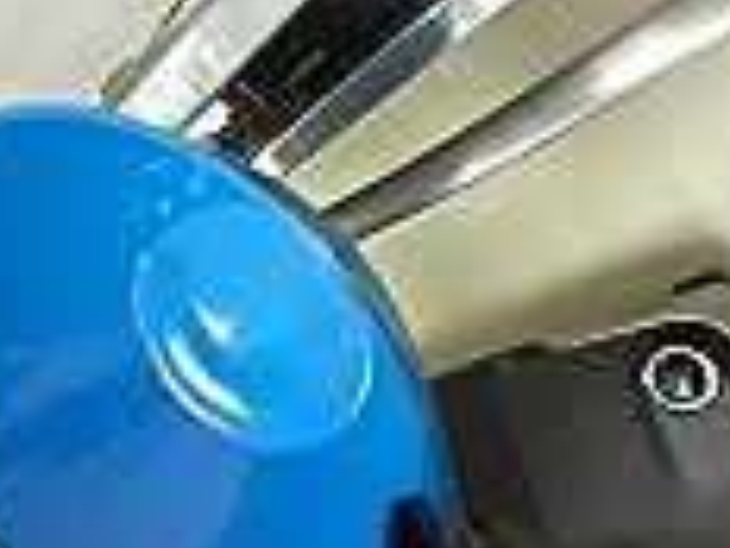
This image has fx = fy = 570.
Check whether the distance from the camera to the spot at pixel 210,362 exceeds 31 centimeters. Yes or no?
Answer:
No
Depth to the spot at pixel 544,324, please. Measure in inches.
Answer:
Estimated at 33.9 inches.
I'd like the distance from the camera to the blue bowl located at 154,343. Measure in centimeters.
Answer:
Roughly 21.6 centimeters.
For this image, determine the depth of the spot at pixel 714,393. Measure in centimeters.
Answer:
Maybe 48.2 centimeters.
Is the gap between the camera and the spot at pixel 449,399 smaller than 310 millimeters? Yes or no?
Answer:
No
